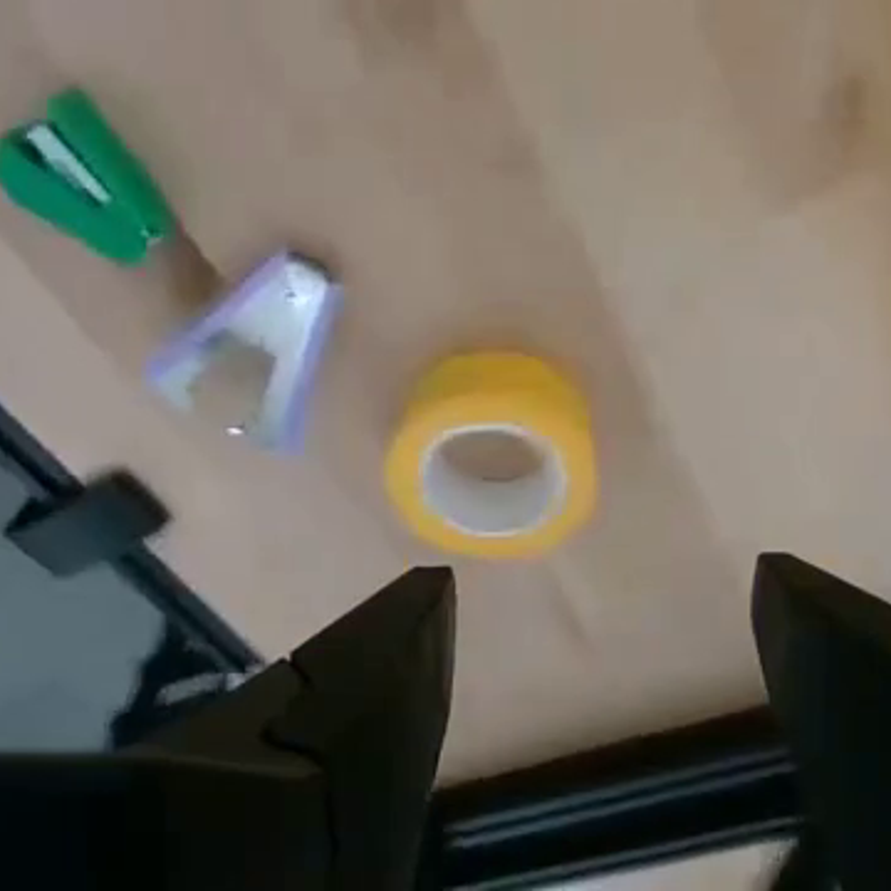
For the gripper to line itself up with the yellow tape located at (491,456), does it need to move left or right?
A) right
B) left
B) left

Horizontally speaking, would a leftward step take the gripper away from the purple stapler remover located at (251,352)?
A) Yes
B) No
B) No

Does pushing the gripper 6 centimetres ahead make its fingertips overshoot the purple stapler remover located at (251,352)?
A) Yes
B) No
B) No

